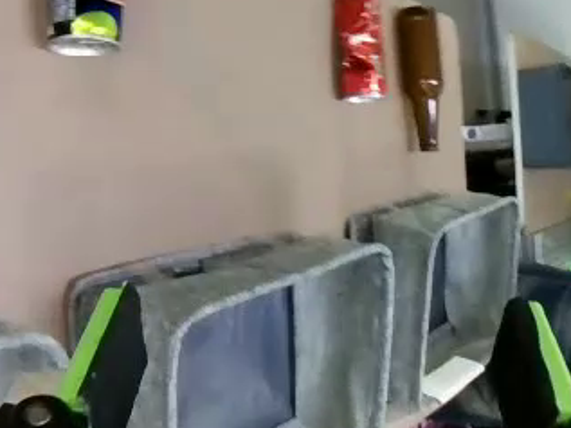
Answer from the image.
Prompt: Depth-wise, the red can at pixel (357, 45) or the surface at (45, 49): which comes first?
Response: the surface at (45, 49)

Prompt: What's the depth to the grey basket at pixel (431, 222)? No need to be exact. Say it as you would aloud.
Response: twenty-eight inches

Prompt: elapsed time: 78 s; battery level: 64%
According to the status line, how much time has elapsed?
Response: The elapsed time is 78 seconds.

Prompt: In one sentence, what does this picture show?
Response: It shows a gripper's view of grey bins beside a beige surface that has cans and a brown bottle on it.

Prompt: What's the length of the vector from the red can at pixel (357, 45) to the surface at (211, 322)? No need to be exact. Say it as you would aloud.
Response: fourteen inches

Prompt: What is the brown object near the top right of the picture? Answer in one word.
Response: Bottle

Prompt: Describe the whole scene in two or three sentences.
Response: Grey bins stand along the edge of a pinkish-beige surface, with two cans and a brown bottle mounted or resting near the top. Black and green gripper fingers reach in from the lower left and lower right. Part of a cluttered room is visible at the right.

